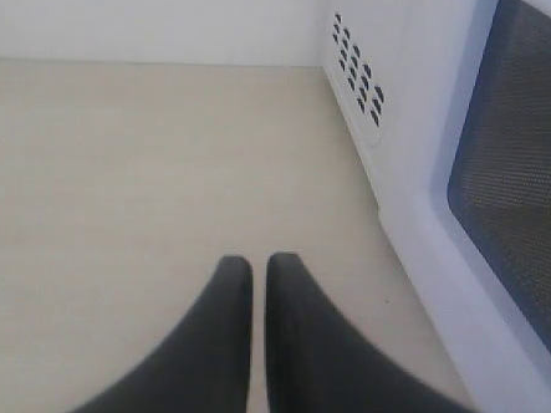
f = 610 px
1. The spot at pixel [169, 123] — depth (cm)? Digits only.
55.0
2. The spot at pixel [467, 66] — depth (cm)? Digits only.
30.5
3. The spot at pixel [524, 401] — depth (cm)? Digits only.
26.8
